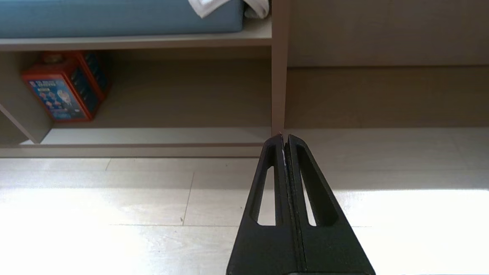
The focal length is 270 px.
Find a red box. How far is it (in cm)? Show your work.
Location: (56, 80)
Opposite edges: (42, 104), (87, 77)
Size in the image = sqrt((87 - 42)**2 + (104 - 77)**2) = 52 px
True size ~ 16.5 cm
Depth = focal length * true size / size in the image = 270 * 16.5 / 52 = 85.7 cm
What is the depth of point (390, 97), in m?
1.111
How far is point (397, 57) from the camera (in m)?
1.196
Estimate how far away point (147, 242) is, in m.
0.756
